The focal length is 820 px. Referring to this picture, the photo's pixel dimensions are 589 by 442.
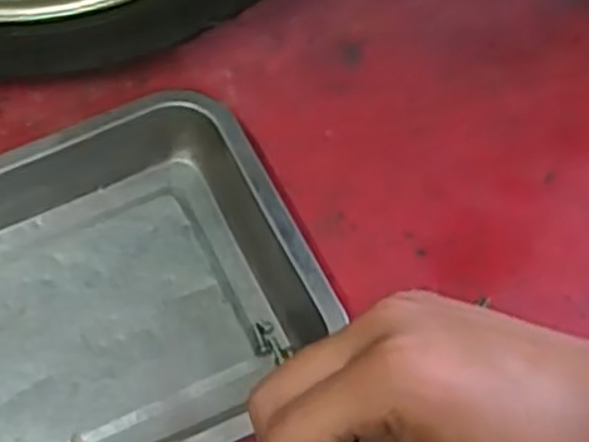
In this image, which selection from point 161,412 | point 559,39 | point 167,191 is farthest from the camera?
point 559,39

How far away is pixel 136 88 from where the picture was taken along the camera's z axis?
21.64 inches

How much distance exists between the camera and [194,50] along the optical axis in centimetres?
56.9

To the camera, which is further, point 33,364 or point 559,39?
point 559,39

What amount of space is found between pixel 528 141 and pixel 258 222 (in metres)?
0.194

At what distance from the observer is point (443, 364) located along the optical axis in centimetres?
25.8

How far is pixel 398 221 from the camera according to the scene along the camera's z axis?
53.3 cm

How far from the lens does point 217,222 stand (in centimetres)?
51.0

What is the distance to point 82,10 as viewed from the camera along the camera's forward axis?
485 mm

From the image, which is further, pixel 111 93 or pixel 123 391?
pixel 111 93

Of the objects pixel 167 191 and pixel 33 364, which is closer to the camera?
pixel 33 364

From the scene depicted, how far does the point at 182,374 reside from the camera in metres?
0.468

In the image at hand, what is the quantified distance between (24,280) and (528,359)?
0.319m

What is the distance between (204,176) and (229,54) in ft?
0.339

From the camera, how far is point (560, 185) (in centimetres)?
54.9

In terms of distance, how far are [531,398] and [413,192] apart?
29.0 cm

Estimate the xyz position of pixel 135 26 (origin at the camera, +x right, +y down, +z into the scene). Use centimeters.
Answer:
(-9.9, -11.9, 50.0)

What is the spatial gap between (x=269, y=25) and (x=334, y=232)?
0.525ft

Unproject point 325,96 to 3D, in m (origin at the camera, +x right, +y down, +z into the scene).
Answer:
(0.018, -0.083, 0.561)

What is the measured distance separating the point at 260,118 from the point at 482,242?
0.163 metres

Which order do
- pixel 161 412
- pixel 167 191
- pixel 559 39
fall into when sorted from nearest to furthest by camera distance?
pixel 161 412
pixel 167 191
pixel 559 39

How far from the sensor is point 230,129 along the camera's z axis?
1.617 ft

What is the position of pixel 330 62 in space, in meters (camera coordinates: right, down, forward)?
(0.022, -0.107, 0.572)
